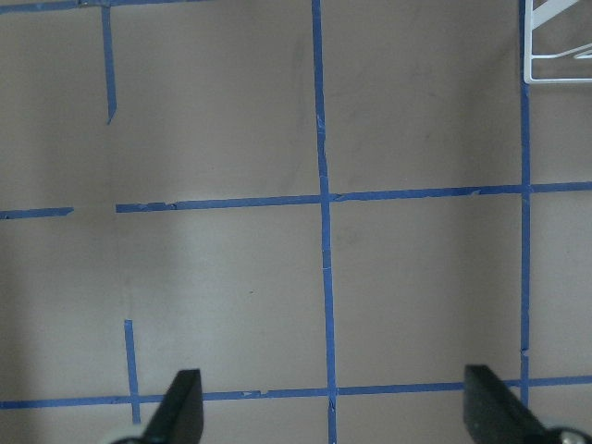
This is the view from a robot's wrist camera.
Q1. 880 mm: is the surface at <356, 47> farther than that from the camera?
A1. No

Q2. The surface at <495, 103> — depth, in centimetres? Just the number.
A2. 50.0

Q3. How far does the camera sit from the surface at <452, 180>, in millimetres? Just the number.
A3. 508

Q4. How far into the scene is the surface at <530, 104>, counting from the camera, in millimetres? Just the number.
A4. 499

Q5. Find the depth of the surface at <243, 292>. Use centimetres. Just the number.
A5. 52.3

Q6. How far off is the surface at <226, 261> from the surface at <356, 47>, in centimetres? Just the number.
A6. 29.3

